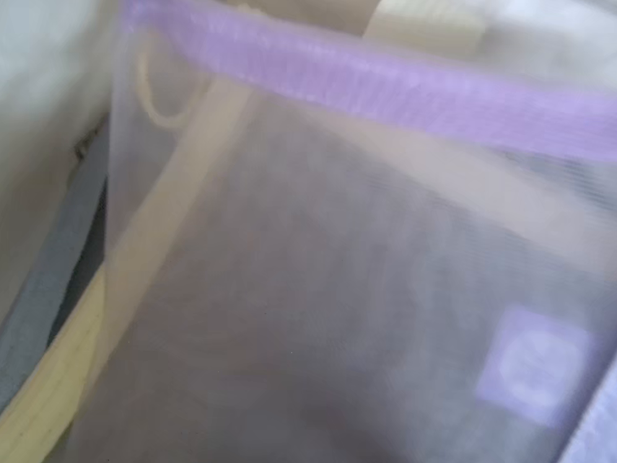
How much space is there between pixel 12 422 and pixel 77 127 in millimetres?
63

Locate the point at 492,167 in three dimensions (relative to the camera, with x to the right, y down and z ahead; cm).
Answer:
(4.0, -1.2, 9.4)

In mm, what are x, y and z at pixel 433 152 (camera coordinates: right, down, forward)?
(28, -16, 97)

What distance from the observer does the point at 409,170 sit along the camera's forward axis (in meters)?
0.097

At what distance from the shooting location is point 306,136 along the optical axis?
10.0cm

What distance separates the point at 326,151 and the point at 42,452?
3.53 inches

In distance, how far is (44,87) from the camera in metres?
0.090

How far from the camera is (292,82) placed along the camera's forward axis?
0.328 ft

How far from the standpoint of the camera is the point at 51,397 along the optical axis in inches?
3.47

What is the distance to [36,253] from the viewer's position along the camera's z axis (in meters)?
0.105

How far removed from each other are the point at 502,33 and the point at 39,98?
0.100 metres

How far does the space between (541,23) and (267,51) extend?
0.059 meters

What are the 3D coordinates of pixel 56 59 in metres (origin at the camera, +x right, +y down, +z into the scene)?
(-0.051, -0.032, 0.089)

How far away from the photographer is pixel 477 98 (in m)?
0.093

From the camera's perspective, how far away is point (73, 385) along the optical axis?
90mm

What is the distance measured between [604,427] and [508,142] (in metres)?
0.058

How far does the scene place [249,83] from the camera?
102 mm

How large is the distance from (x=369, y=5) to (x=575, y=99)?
0.159 ft
